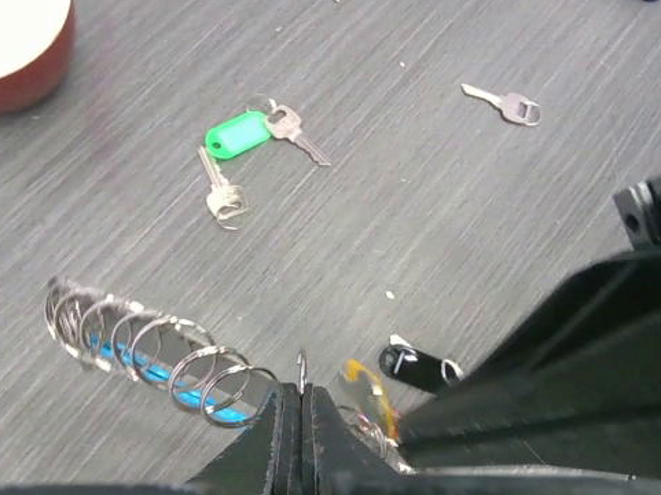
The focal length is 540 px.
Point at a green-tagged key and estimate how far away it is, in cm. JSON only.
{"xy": [245, 132], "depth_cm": 35.3}
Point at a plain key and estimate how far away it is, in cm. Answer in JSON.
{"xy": [517, 109], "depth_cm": 38.9}
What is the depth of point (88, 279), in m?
0.323
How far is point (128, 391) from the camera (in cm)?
31.2
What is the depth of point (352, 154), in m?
0.364
